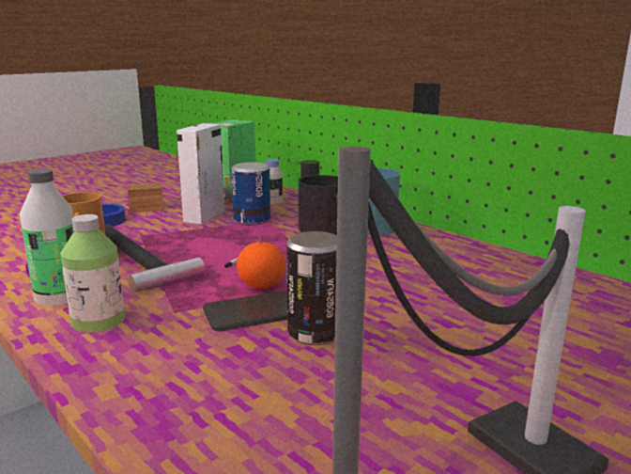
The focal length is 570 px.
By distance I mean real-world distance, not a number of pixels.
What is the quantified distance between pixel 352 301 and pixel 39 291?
0.58 m

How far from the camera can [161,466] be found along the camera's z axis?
0.48m

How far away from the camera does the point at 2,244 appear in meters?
0.99

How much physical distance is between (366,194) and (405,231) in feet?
0.14

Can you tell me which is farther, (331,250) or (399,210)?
(331,250)

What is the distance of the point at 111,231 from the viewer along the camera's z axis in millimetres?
991

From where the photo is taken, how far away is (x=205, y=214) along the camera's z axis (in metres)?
1.12

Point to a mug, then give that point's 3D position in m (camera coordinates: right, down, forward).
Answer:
(317,203), at (0.004, -0.060, 1.030)

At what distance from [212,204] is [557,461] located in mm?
818

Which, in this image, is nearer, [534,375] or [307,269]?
[534,375]

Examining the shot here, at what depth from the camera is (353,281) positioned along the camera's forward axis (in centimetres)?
33.1

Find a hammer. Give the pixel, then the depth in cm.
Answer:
(152, 263), 85.5 cm

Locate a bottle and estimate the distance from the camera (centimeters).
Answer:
(46,237), 73.7 centimeters

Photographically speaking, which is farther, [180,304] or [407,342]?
[180,304]

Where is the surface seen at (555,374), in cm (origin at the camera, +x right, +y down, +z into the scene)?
(19.4, 11.1, 47.5)

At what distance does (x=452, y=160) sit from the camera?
1139 millimetres

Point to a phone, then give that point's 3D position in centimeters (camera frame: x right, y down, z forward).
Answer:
(247, 310), at (-8.9, 9.6, 74.2)

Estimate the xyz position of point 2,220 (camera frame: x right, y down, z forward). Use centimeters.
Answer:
(-63.4, -3.3, 113.0)

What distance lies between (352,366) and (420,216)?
909 millimetres

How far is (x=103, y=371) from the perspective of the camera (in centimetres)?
61.6

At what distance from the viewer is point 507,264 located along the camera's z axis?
92.6 cm
